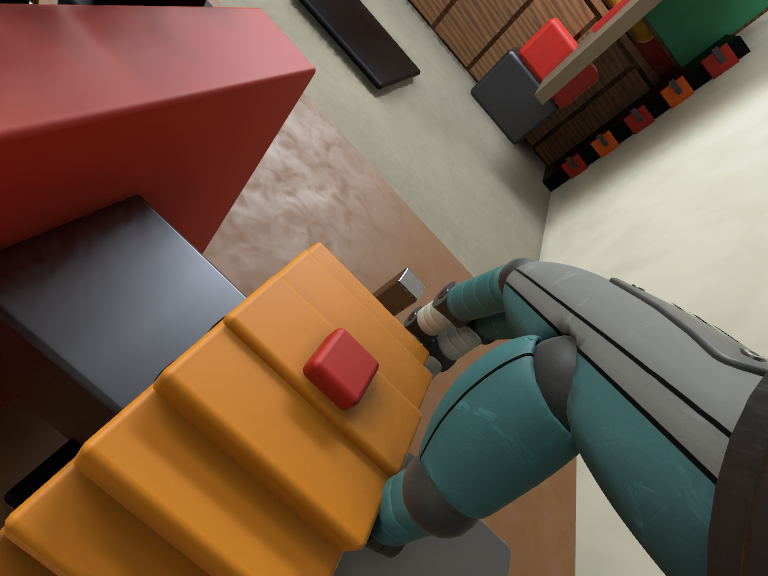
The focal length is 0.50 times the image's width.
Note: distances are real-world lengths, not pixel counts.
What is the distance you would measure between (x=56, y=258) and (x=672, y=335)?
0.149 metres

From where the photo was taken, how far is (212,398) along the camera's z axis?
0.084 meters

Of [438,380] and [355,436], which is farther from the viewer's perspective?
[438,380]

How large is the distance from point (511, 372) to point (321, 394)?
4.7 centimetres

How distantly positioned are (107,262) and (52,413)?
0.176ft

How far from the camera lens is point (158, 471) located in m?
0.079

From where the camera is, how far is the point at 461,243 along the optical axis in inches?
95.39

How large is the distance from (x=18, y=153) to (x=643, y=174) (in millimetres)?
3509

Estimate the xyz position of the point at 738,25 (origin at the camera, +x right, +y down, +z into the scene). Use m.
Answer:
(3.016, -2.233, 3.370)

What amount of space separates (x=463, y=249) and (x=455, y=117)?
1672 millimetres

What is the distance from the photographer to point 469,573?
14.9 centimetres

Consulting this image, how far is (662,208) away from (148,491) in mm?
2858

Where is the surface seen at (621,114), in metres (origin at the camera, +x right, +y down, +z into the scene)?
(2.372, -1.733, 3.955)

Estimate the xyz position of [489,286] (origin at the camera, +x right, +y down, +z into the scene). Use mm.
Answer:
(33, 0, 126)

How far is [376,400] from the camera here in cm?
10.8

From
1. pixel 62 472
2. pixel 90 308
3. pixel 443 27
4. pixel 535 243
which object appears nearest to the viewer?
pixel 62 472

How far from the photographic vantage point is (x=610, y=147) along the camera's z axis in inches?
149.59

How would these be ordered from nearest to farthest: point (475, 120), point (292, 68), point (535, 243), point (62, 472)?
point (62, 472) → point (292, 68) → point (535, 243) → point (475, 120)

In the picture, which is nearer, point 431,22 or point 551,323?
point 551,323

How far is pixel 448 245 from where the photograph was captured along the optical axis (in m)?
2.309

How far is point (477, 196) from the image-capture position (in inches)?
115.67

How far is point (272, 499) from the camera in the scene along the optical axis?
0.296ft

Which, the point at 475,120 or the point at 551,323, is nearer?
the point at 551,323
